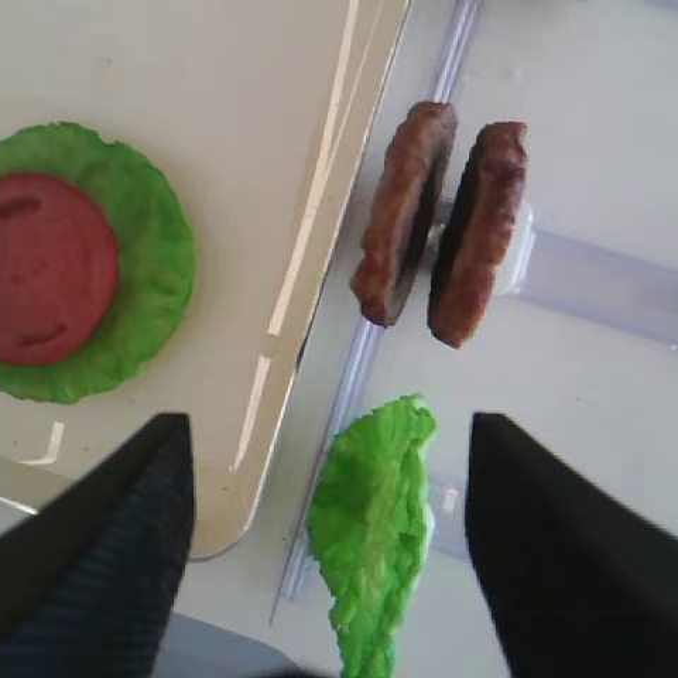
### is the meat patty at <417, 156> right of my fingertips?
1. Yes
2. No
1

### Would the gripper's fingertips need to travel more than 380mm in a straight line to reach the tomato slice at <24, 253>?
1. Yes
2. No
2

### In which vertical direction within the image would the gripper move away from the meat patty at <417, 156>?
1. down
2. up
1

